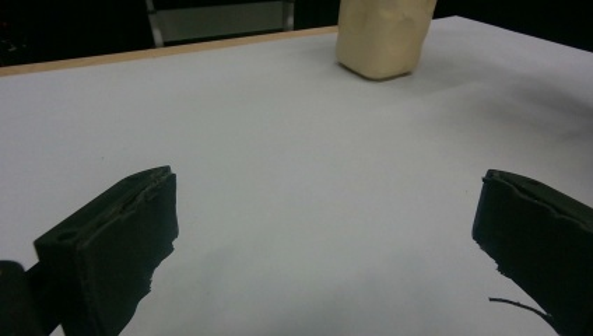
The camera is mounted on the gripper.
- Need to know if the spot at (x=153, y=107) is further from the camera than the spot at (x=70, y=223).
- yes
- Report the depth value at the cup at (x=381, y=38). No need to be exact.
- ~12 inches
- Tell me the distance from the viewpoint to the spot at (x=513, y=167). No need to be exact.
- ~9 inches
